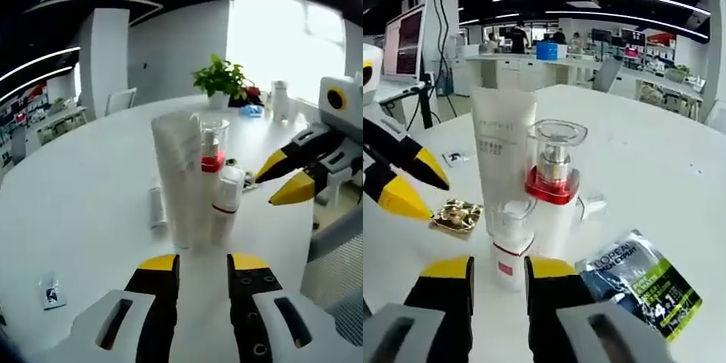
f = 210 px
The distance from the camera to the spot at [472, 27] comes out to 4.2 m.
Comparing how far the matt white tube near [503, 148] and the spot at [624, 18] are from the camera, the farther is the spot at [624, 18].
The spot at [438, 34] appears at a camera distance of 2.9 m.
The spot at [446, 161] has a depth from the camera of 0.4 m.
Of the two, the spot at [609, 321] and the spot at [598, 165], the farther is the spot at [598, 165].
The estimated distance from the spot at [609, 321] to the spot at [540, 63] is 2.8 m.
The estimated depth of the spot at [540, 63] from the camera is 2.4 m.
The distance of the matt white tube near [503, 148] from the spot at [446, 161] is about 0.3 m.
